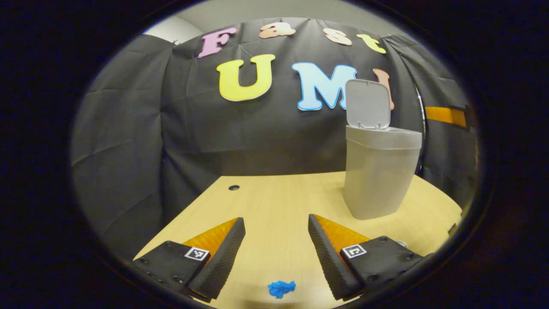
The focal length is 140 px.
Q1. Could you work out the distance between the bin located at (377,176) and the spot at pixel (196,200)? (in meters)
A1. About 0.695 meters, straight-line.

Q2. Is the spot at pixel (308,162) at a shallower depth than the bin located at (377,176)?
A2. No

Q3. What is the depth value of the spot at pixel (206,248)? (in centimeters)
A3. Depth: 7.3 centimeters.

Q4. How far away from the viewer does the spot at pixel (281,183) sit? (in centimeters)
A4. Roughly 68.5 centimeters.

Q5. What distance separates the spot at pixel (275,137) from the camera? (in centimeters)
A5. I'd estimate 73.2 centimeters.

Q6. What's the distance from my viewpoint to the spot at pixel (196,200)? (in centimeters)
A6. Roughly 52.8 centimeters.

